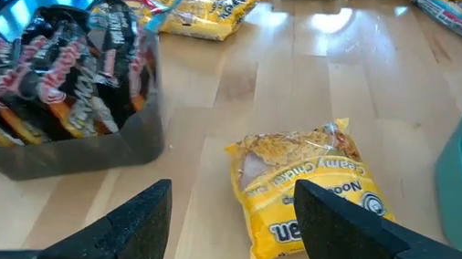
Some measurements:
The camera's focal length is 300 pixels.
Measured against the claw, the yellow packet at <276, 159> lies right.
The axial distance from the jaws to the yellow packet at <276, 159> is 0.145 meters.
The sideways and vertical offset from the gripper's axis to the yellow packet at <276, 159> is 0.053 meters to the right and 0.051 meters down.
